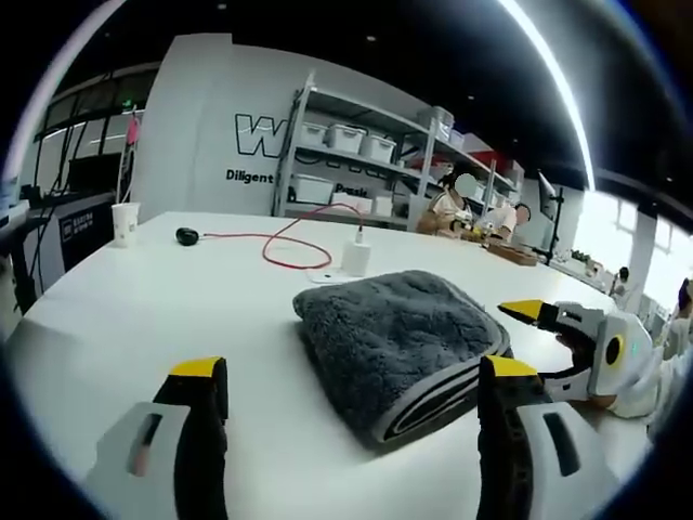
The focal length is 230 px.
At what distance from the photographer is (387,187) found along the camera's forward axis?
3.018 meters

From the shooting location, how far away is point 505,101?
2062mm

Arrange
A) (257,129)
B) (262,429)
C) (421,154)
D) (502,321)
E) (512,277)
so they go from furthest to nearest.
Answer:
(421,154) → (257,129) → (512,277) → (502,321) → (262,429)

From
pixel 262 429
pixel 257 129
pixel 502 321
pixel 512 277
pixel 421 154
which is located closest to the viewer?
pixel 262 429

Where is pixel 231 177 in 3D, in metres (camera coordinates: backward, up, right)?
(-2.067, 0.876, -1.270)

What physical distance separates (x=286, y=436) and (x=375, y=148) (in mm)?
2349

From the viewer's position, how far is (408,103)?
268.9 centimetres

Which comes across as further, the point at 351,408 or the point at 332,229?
the point at 332,229

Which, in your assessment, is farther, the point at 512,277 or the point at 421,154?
the point at 421,154

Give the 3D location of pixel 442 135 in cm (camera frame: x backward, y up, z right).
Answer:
(-246.3, 158.9, 115.7)

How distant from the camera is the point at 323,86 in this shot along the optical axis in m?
2.126

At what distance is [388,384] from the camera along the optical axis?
0.375ft

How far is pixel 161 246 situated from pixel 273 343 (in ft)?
1.194

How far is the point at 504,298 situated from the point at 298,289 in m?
0.439

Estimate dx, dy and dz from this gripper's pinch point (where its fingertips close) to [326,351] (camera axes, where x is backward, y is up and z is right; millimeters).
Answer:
(-34, -16, -16)

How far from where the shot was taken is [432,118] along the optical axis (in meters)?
2.299

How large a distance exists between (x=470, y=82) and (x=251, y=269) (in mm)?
3268

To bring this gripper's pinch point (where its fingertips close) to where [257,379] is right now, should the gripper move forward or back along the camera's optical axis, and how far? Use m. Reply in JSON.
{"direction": "forward", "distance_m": 0.023}

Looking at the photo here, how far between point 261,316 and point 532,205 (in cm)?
582.3

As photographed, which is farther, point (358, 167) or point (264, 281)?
point (358, 167)

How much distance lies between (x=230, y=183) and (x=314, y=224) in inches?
71.27

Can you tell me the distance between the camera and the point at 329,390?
15.4cm

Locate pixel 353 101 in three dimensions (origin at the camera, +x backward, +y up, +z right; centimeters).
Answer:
(-183.2, 153.3, 1.7)

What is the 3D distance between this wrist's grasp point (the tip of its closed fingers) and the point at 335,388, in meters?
0.047

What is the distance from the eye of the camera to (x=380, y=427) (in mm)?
102

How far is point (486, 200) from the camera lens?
10.189 feet

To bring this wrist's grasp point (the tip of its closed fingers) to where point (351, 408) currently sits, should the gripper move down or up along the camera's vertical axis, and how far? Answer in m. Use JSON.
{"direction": "down", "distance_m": 0.046}
